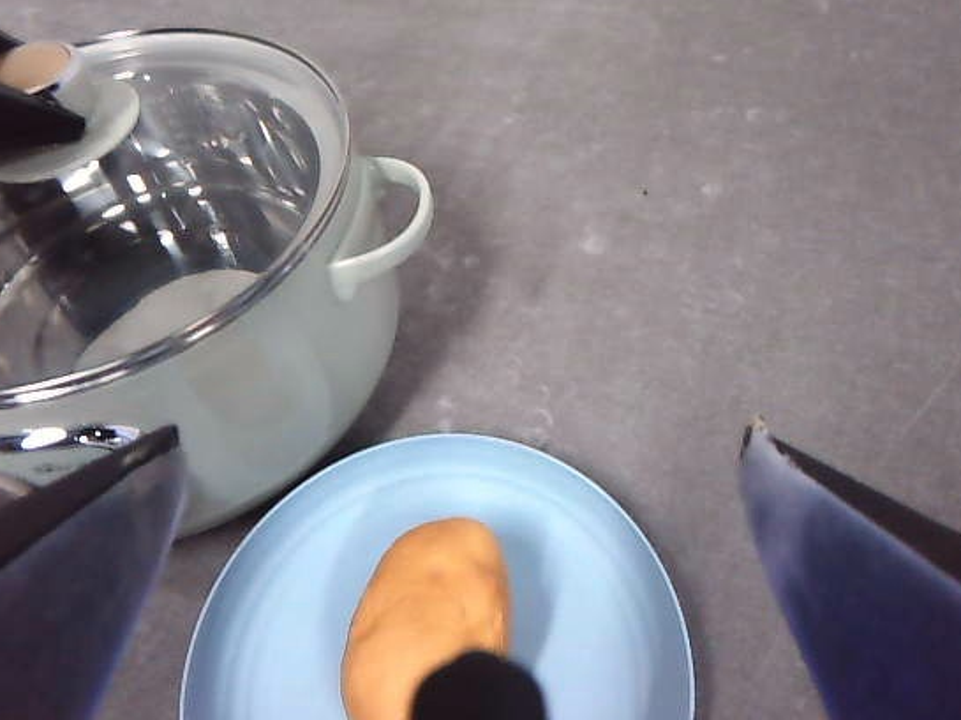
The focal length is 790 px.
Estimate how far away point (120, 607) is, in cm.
7.1
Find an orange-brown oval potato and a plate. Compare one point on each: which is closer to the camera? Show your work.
Orange-brown oval potato: at (438, 595), depth: about 29.8 cm
Plate: at (602, 639), depth: about 33.5 cm
Depths: 29.8 < 33.5
Answer: orange-brown oval potato
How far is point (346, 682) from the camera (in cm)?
29.6
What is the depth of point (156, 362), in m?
0.290
